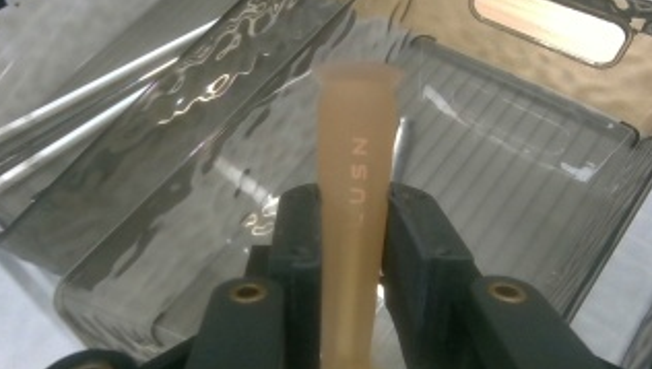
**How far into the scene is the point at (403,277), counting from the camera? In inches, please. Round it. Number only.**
3

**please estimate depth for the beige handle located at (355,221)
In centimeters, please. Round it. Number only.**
9

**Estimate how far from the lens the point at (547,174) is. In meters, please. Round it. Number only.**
0.25

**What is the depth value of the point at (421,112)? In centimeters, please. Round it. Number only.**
28

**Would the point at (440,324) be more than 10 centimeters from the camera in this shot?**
No

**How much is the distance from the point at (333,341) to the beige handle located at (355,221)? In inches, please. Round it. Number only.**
1

